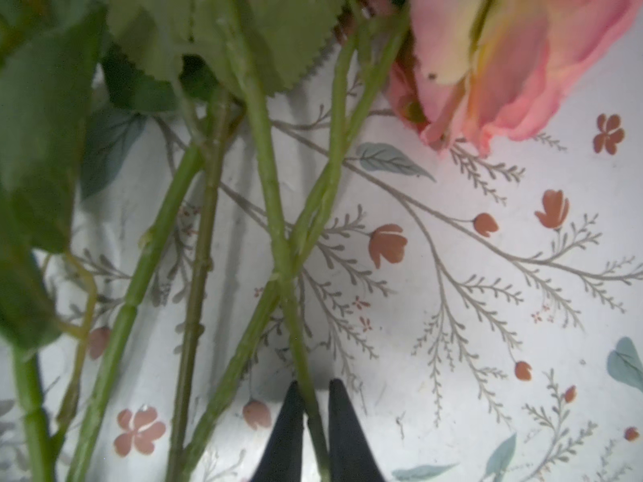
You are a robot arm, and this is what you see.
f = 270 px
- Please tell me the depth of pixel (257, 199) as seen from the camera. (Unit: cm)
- 9.2 centimeters
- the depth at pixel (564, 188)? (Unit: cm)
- 11.5 centimeters
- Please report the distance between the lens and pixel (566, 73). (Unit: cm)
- 6.6 centimeters
